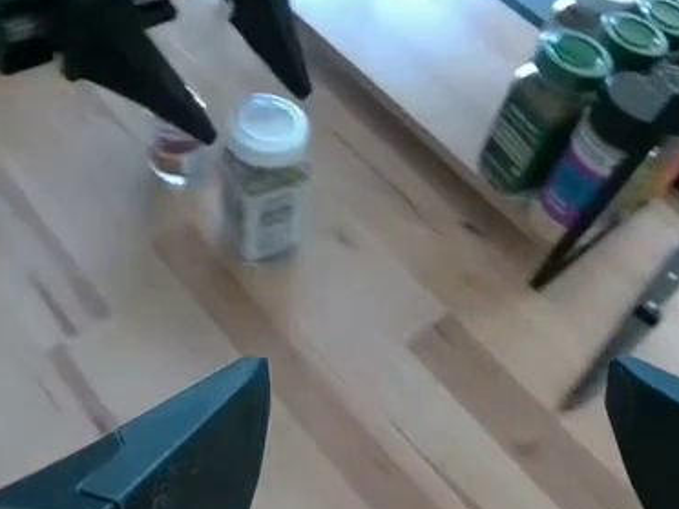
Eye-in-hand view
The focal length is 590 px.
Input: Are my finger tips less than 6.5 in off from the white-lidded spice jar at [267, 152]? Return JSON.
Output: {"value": false}
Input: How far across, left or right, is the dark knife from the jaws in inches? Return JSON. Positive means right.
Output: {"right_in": 7.0}
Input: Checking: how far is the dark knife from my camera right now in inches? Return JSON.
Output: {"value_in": 17.1}
